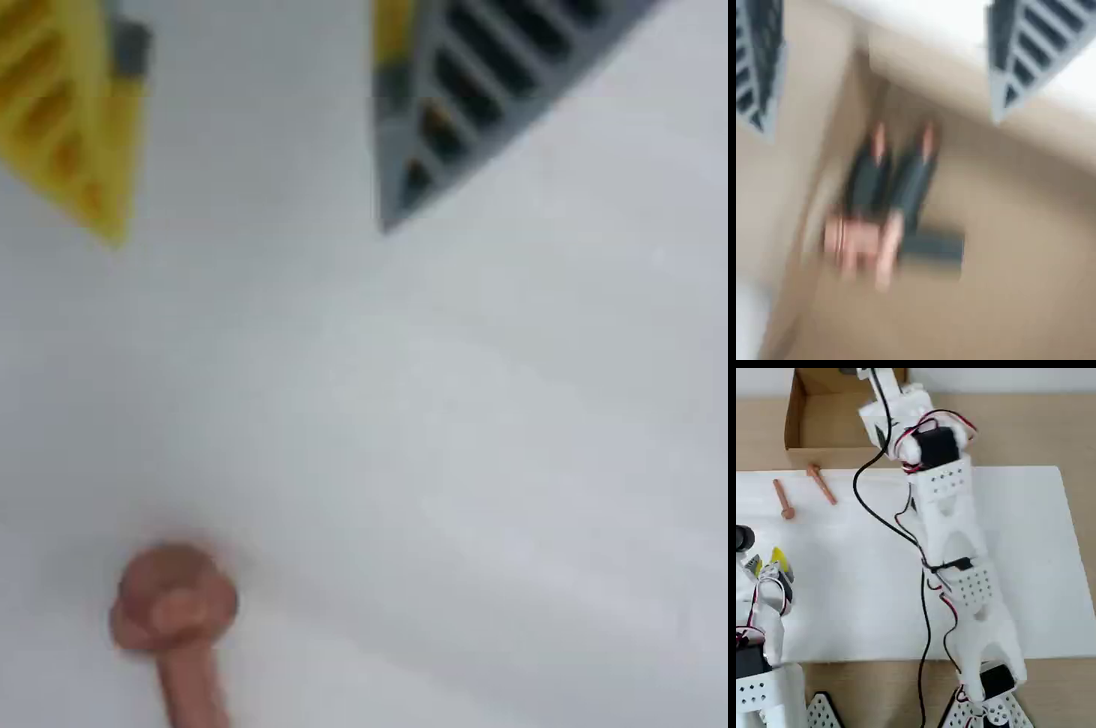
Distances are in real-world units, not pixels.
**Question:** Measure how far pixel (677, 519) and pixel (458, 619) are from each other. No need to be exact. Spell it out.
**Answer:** Fifty-nine millimetres

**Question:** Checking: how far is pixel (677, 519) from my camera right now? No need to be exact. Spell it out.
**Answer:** One hundred seventy-three millimetres

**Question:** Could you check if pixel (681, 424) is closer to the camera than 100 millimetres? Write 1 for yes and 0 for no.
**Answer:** 0

